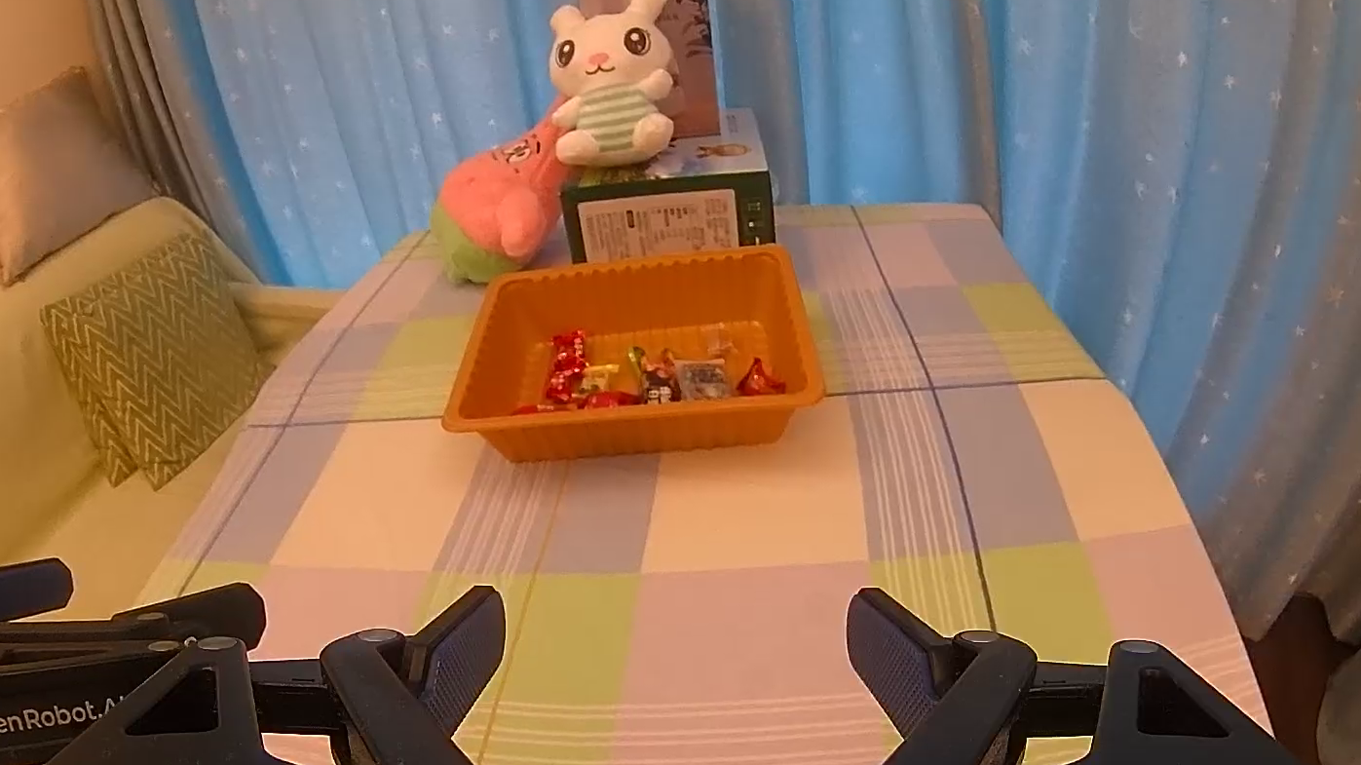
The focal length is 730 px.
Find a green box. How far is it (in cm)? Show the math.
Location: (707, 193)
Edge pixels: (562, 199), (768, 174)
Span in the image = √((768 − 562)² + (199 − 174)²) = 208 px
Actual span ≈ 19.6 cm
Depth = focal length × actual span / span in the image = 730 × 19.6 / 208 = 68.8 cm
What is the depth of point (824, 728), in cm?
35.6
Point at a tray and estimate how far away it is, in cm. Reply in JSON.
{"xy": [659, 303], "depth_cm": 64.9}
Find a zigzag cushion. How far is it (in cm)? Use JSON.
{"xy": [155, 343], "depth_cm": 109.3}
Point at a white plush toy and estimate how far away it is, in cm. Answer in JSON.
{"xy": [610, 65], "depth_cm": 62.7}
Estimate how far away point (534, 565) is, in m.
0.471
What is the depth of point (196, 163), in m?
1.273
